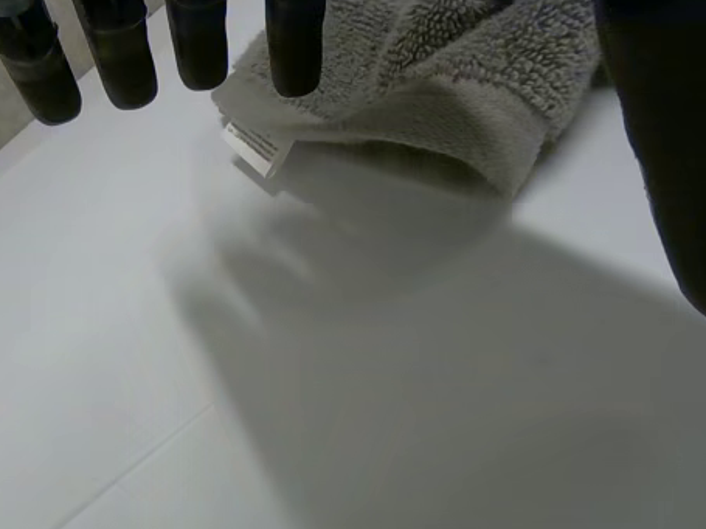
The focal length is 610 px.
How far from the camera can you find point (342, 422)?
0.511 feet

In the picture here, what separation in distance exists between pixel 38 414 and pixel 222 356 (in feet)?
0.316

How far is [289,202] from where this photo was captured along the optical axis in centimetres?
23.5

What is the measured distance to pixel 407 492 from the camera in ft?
0.453

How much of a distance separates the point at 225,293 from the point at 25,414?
10.5 cm

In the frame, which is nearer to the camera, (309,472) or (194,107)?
(309,472)

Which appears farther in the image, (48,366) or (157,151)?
(157,151)

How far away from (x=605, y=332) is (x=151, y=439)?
13.8 cm

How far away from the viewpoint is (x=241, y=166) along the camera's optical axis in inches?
10.77

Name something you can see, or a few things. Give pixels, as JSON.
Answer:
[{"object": "small white label", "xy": [252, 149]}]

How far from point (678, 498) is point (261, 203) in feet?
0.576

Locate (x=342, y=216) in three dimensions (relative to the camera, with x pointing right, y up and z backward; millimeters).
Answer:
(-4, 17, -212)

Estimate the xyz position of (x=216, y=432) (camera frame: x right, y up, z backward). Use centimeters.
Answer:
(-4.1, -5.0, -17.8)

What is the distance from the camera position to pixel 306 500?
14.9cm

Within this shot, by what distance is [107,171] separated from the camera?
367mm

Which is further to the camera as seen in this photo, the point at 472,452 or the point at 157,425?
the point at 157,425

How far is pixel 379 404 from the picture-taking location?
0.154 m

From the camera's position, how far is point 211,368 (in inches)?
7.74
